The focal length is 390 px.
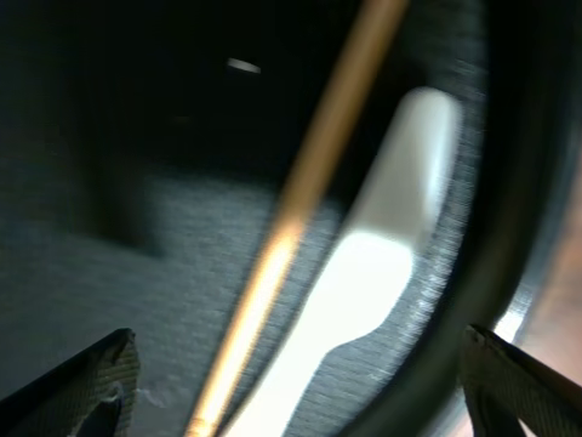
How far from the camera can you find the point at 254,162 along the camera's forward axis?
0.346 ft

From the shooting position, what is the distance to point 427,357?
0.127 metres

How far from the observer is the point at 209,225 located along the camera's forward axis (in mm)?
113

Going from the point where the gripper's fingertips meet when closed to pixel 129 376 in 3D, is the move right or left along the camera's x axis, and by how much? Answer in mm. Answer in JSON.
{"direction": "left", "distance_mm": 37}

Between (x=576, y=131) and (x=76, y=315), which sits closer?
(x=576, y=131)

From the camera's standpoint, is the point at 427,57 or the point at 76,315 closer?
the point at 427,57

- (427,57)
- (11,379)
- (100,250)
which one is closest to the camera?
(427,57)

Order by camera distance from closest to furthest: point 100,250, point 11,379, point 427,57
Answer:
point 427,57 < point 100,250 < point 11,379

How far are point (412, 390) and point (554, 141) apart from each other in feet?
0.290

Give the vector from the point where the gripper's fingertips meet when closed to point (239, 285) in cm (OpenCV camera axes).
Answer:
(-1.7, -1.4, 2.6)

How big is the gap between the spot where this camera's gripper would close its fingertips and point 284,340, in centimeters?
3.2

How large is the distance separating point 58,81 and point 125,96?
1.7 centimetres

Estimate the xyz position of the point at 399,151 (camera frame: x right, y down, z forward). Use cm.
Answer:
(2.8, -1.7, 10.1)

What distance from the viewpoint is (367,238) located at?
110 mm

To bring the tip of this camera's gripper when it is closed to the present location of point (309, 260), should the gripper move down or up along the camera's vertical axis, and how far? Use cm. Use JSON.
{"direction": "up", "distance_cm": 2.2}

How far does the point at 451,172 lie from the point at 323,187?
0.114ft

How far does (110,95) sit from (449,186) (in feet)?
0.301

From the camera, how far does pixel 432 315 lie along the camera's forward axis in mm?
122

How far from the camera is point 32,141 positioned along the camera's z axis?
10.5cm

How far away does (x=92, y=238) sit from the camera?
0.116 metres

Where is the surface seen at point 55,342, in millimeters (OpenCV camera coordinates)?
(-79, 42, 132)

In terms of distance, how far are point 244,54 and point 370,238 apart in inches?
2.29

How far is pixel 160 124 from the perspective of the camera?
0.102 m

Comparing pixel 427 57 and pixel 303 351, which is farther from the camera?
pixel 303 351

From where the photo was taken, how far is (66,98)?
0.100 metres

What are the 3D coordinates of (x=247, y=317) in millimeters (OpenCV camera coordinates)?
(-13, 31, 124)

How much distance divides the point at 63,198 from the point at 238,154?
0.052m
